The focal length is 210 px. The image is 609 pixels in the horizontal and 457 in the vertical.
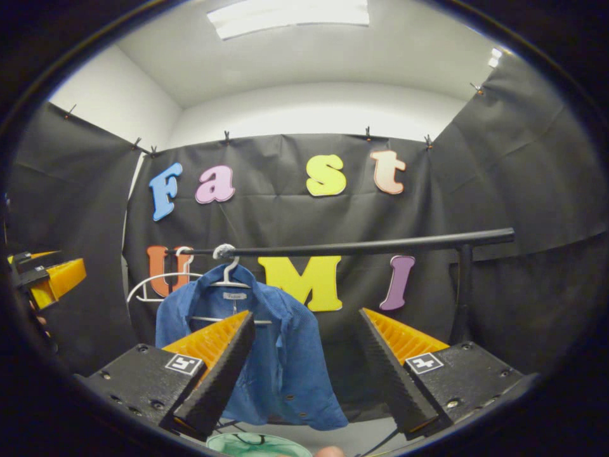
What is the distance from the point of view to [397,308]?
82.9 cm

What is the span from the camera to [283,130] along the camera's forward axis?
1.53 m

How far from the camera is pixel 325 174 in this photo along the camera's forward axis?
97.4 centimetres

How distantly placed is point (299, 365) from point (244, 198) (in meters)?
0.81

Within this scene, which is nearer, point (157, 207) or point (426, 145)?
point (157, 207)

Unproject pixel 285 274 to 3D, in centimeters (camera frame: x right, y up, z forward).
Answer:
(-7.8, -21.7, 82.2)

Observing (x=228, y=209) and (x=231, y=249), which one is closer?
(x=231, y=249)

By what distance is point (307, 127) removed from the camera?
5.015ft

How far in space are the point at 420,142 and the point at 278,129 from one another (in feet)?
3.73

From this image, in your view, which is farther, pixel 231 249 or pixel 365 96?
pixel 365 96

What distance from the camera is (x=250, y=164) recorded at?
97.4 cm

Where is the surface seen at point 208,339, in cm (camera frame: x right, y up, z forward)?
(-5.9, -7.7, 9.7)

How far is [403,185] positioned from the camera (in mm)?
978

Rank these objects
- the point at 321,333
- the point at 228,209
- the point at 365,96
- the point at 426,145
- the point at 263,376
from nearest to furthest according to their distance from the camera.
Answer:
the point at 263,376 → the point at 321,333 → the point at 228,209 → the point at 426,145 → the point at 365,96

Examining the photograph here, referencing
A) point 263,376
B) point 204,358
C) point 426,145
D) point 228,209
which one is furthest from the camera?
point 426,145

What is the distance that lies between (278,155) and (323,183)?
29.4 cm

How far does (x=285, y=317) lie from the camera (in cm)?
35.7

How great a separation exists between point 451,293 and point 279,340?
964 millimetres

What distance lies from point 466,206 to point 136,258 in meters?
1.71

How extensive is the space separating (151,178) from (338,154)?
1103mm

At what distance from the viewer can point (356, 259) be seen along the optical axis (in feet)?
2.84

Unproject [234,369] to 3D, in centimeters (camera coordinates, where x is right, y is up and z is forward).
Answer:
(-4.1, -9.3, 8.6)

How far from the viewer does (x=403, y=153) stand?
3.429 ft
